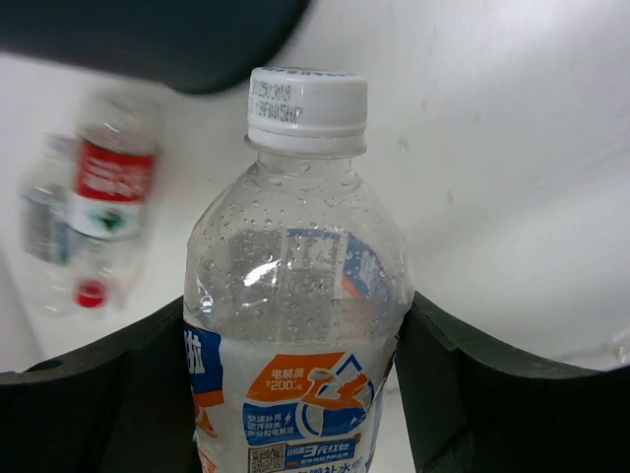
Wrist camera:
distance from camera to the spot at (128,274): 17.3 inches.
real distance the spot at (352,150) to the spot at (511,67): 6.5 inches.
the spot at (511,67) range from camera: 8.5 inches.
the spot at (135,123) camera range: 13.2 inches.
far object the spot at (568,57) vs the spot at (352,150): The spot at (568,57).
the spot at (31,338) distance to camera: 23.3 inches.
